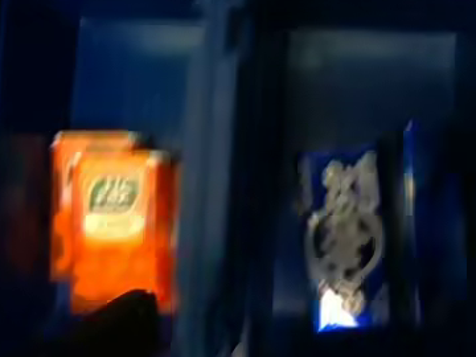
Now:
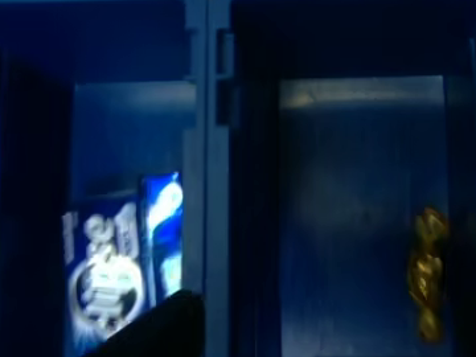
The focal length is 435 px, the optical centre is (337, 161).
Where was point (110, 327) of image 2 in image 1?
[347, 277]
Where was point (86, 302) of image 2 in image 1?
[324, 250]
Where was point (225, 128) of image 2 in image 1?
moved
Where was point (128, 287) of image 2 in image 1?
[367, 240]
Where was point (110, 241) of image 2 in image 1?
[348, 190]
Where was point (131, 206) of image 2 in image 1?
[374, 157]
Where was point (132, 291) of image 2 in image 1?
[370, 244]
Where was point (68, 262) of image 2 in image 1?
[301, 210]
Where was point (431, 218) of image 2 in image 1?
moved
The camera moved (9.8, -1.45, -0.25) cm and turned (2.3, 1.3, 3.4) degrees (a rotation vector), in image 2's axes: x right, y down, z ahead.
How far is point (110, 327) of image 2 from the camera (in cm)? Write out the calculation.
Same point in image 1: (347, 277)
Lens distortion: small
Corrected for the turn = (347, 277) rotated by (-2.3, -1.3, -3.4) degrees = (345, 295)
Shift in x = 345 − 110 = 235 px
Pixels from centre = 345 − 337 = 8 px
Depth = (focal length × move right − pixels from centre × move ahead) / shift = (435 × 9.8 − 8 × (-0.25)) / 235 = (4263 − (-2)) / 235 = 4265 / 235 = 18.1 cm
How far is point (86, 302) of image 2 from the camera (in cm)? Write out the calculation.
Same point in image 1: (324, 250)
Lens distortion: small
Corrected for the turn = (324, 250) rotated by (-2.3, -1.3, -3.4) degrees = (320, 269)
Shift in x = 320 − 86 = 234 px
Pixels from centre = 320 − 337 = -17 px
Depth = (focal length × move right − pixels from centre × move ahead) / shift = (435 × 9.8 − (-17) × (-0.25)) / 234 = (4263 − 4.25) / 234 = 4258.75 / 234 = 18.2 cm
